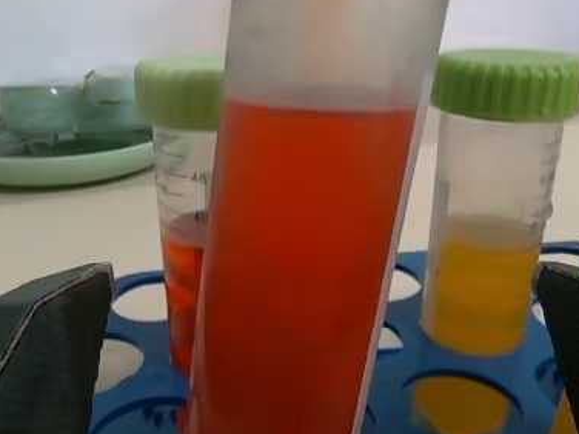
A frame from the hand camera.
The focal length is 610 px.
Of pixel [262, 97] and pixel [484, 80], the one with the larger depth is pixel [484, 80].
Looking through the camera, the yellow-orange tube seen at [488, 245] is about 15.3 centimeters away.
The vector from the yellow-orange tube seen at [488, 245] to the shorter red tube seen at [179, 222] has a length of 7.6 centimeters.
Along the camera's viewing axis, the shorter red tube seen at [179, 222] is 14.0 centimeters out.
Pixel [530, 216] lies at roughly 15.0 centimeters from the camera.
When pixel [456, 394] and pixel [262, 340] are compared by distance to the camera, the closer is pixel [262, 340].
